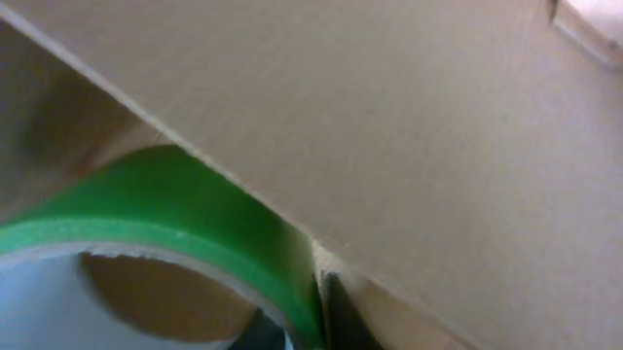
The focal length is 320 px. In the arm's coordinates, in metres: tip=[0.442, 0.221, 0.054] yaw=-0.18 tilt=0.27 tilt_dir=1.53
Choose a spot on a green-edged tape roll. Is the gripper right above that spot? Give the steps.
Green-edged tape roll: pixel (235, 242)
Spot straight below the gripper: (308, 289)
Error right in the picture ≈ -0.015 m
Error up in the picture ≈ 0.025 m
Picture right, in the arm's axes = (cos(yaw), sin(yaw)) = (cos(-0.18), sin(-0.18)) = (0.984, -0.179)
Picture up, in the arm's axes = (-sin(yaw), cos(yaw)) = (0.179, 0.984)
Move = error right * picture right + error up * picture up = -0.015 * (0.984, -0.179) + 0.025 * (0.179, 0.984) = (-0.010, 0.027) m
Target = tip + move = (0.442, 0.221) + (-0.010, 0.027) = (0.432, 0.248) m
Distance to move = sqrt((-0.010)^2 + 0.027^2) = 0.029 m
Lined up (within 0.02 m)? 0.029 >= 0.02, so no
